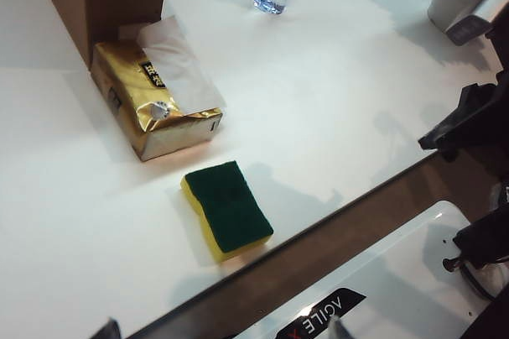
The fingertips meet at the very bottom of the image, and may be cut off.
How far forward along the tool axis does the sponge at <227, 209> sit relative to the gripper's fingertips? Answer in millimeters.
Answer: Roughly 296 mm
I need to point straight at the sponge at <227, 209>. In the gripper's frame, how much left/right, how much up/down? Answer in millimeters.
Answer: Left: 32 mm and down: 156 mm
